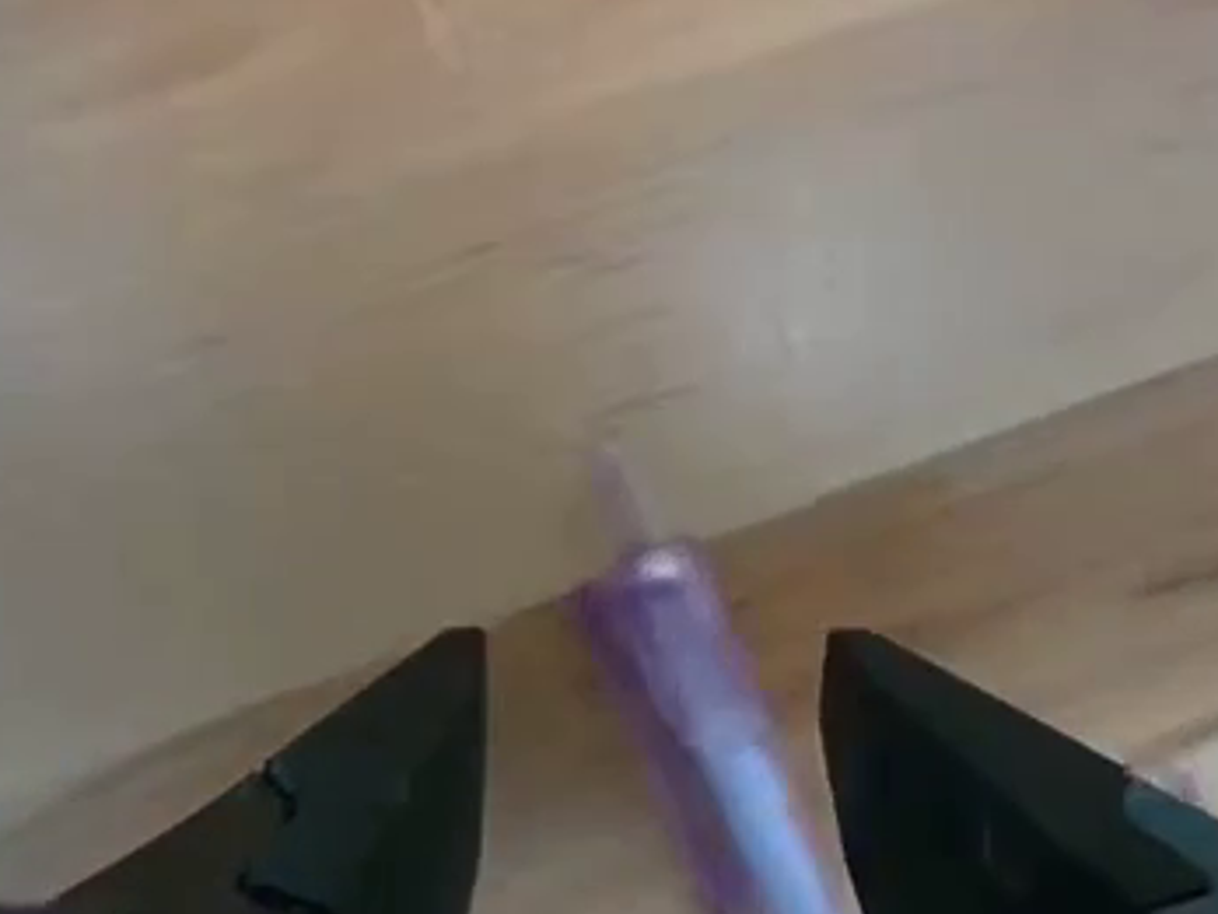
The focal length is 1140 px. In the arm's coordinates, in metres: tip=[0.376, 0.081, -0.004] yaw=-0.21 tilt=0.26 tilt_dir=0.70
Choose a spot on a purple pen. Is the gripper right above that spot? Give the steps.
Purple pen: at (712, 768)
Where the gripper would land: (649, 654)
Gap right in the image ≈ 0.007 m
Gap up in the image ≈ -0.013 m
Image right, in the arm's axes = (cos(yaw), sin(yaw)) = (cos(-0.21), sin(-0.21)) = (0.978, -0.208)
Image up, in the arm's axes = (-sin(yaw), cos(yaw)) = (0.208, 0.978)
Move = gap right × image right + gap up × image up = 0.007 × (0.978, -0.208) + (-0.013) × (0.208, 0.978) = (0.004, -0.014) m
Target = tip + move = (0.376, 0.081) + (0.004, -0.014) = (0.380, 0.067) m
Length of the move = √(0.004² + (-0.014)²) = 0.015 m
Lined up (within 0.02 m)? 0.015 < 0.02, so yes
